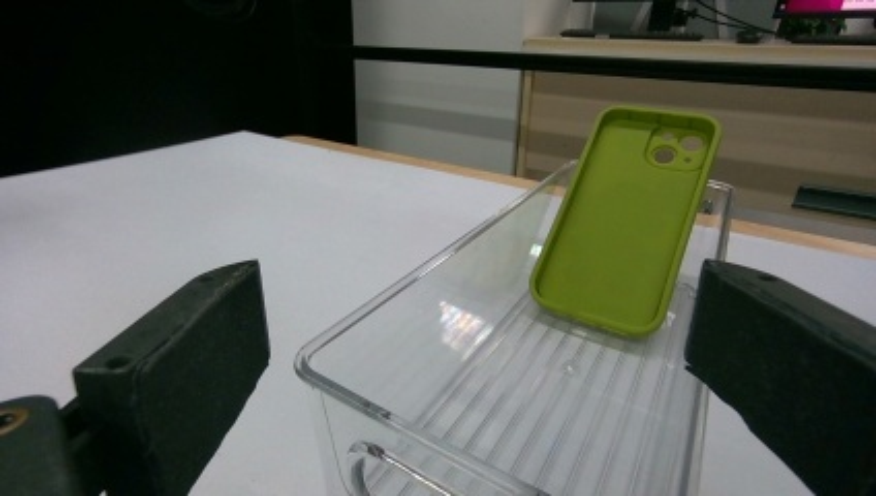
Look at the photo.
> Give your best guess for how wide the lime-green phone case is.
It's about 2.9 inches across.
> Estimate depth: the lime-green phone case.
Somewhere near 10.5 inches.
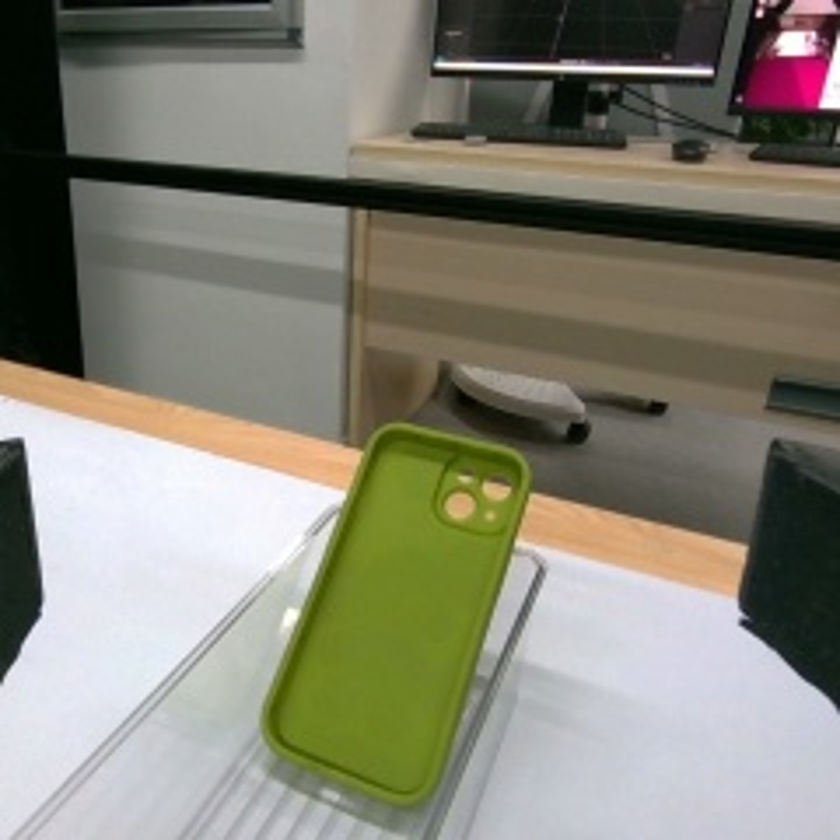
> Give your best guess for how wide the green case is.
It's about 2.8 inches across.
> Estimate depth: the green case.
Somewhere near 12.0 inches.
